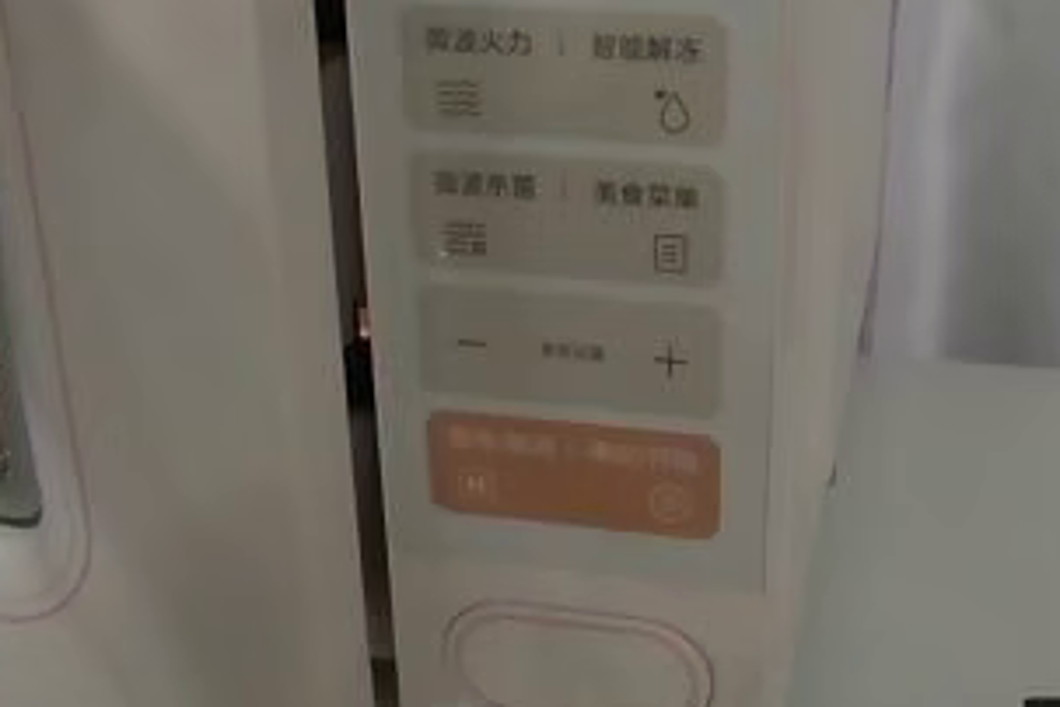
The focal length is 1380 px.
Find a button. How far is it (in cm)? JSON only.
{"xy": [582, 673], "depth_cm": 29.0}
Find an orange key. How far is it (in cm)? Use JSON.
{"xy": [571, 463], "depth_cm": 27.1}
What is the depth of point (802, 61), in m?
0.24
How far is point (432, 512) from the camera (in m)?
0.28
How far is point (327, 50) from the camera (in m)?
0.25
